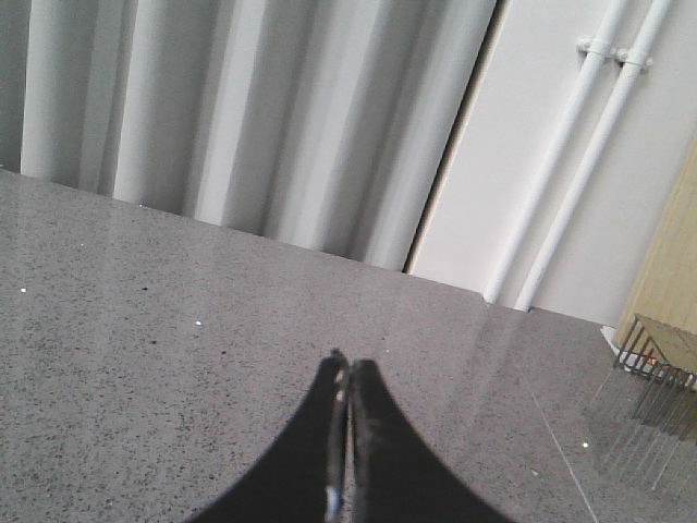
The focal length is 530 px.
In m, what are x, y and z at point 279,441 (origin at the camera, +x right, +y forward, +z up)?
(-0.011, 0.080, -0.029)

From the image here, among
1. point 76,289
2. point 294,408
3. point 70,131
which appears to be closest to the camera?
point 294,408

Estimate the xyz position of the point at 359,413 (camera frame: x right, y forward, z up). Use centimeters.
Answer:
(0.1, 8.9, -2.7)

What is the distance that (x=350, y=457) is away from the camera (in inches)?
9.27

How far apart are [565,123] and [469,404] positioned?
1.252ft

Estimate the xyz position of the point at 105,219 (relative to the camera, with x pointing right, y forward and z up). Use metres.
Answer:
(-0.306, 0.662, 0.038)

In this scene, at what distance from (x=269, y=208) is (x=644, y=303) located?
53.2 cm

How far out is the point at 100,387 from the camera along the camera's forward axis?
40.2cm

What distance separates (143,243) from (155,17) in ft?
0.907

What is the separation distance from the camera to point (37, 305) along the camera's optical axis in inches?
18.51

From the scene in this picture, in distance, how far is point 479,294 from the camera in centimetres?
77.9

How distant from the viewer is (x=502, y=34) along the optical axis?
65.1 centimetres

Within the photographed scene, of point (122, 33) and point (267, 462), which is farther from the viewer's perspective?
point (122, 33)

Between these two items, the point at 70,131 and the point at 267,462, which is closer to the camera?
the point at 267,462

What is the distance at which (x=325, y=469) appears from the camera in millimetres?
73

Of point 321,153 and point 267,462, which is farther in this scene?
point 321,153

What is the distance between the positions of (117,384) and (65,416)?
4.7 cm

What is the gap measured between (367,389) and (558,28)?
670mm

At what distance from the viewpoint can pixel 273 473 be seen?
0.072 metres

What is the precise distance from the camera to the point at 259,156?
2.427 ft

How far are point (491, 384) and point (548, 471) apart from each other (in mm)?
115

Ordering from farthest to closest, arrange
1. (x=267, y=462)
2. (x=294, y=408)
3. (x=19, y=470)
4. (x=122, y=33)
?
(x=122, y=33)
(x=294, y=408)
(x=19, y=470)
(x=267, y=462)

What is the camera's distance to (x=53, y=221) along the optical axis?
2.032ft
